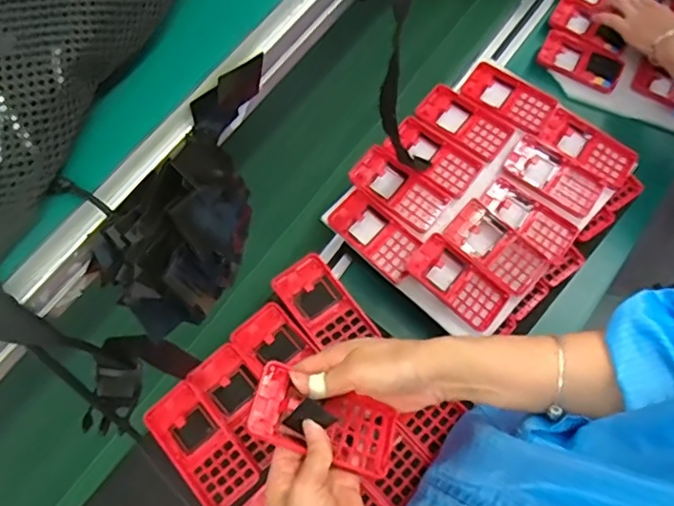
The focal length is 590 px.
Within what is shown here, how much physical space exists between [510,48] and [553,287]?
0.476 m

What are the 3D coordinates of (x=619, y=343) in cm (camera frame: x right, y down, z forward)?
(21.0, 6.8, 44.1)

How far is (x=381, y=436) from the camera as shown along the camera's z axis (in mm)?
501

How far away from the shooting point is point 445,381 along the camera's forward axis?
18.63 inches

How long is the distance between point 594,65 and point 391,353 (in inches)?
26.30

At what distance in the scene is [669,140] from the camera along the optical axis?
93.0cm

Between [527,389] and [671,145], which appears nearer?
[527,389]

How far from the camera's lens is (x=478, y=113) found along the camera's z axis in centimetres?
81.0

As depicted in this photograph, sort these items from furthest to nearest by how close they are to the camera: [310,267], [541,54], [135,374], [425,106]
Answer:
[541,54]
[425,106]
[310,267]
[135,374]

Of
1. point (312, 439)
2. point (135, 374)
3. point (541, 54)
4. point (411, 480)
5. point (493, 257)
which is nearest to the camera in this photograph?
point (135, 374)

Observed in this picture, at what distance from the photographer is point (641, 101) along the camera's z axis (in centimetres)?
90.9

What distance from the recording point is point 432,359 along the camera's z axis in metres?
0.463

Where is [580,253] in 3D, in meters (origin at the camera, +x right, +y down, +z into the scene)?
(0.318, 0.001, 0.773)

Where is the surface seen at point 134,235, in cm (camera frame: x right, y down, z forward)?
(-10.4, -0.9, 30.5)

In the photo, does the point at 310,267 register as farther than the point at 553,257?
No

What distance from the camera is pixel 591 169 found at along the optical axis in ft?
2.569

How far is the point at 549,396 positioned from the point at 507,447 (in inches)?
2.45

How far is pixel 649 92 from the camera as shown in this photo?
3.025 feet

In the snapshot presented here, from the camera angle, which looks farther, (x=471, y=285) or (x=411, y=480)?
(x=471, y=285)

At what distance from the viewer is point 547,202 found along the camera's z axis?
766mm

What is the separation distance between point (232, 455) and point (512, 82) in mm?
610

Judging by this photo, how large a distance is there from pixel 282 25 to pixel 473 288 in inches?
18.02
